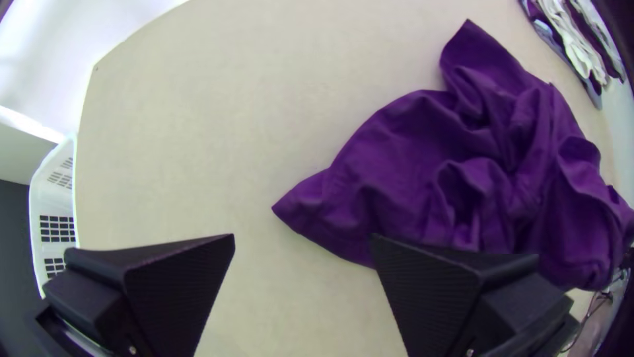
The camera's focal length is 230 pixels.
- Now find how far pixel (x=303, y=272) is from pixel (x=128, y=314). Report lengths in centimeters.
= 15.4
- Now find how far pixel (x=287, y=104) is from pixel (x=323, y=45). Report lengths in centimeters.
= 7.8
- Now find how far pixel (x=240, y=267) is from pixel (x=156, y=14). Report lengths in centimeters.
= 43.3
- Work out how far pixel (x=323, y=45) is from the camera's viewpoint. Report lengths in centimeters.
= 20.2
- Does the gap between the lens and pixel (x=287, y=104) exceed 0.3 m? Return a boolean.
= false
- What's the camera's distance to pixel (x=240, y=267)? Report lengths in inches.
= 7.3
